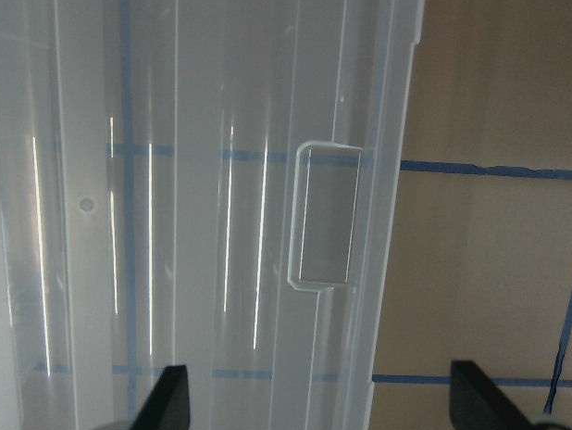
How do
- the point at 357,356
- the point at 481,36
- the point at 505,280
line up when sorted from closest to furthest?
the point at 357,356
the point at 481,36
the point at 505,280

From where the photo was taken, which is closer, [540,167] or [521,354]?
[540,167]

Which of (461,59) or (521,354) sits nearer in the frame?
(461,59)

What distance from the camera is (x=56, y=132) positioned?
40.6cm

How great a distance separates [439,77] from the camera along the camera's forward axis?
0.404 metres

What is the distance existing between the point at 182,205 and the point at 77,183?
0.103 meters

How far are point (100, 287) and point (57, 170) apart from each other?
0.126m

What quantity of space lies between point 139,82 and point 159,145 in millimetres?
60

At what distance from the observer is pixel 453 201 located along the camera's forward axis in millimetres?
433

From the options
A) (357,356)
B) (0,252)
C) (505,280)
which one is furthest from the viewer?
(505,280)

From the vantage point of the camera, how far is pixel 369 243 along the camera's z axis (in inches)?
9.47

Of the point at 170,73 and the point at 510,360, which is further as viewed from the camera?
the point at 510,360

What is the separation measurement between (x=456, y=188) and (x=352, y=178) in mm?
107

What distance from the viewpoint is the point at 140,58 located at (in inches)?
15.49

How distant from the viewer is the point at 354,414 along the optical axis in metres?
0.267

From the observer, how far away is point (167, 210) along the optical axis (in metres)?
0.428

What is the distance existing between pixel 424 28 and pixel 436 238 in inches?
8.05

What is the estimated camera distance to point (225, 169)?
1.378 ft

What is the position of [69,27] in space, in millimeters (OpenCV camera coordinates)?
(-195, -169, 385)

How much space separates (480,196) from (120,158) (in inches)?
14.15

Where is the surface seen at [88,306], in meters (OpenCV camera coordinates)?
(-0.207, 0.096, 0.450)

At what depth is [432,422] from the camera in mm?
495

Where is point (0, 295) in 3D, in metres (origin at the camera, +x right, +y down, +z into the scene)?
(-0.282, 0.079, 0.422)
